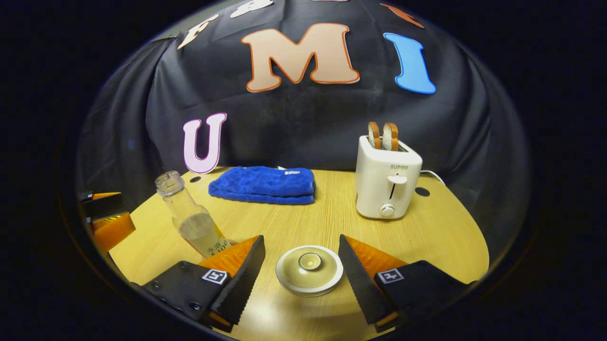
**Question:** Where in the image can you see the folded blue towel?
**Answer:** x=263, y=184

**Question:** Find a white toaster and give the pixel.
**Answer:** x=386, y=182

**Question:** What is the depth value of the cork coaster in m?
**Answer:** Not in the image

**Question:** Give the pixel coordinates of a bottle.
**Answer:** x=192, y=219

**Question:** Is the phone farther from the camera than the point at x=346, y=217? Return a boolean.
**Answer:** Not in this picture

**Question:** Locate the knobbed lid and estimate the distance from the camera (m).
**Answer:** x=309, y=269, 0.159 meters

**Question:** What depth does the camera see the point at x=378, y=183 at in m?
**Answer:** Roughly 0.269 meters

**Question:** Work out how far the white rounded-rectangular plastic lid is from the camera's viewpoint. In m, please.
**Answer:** Not in this picture

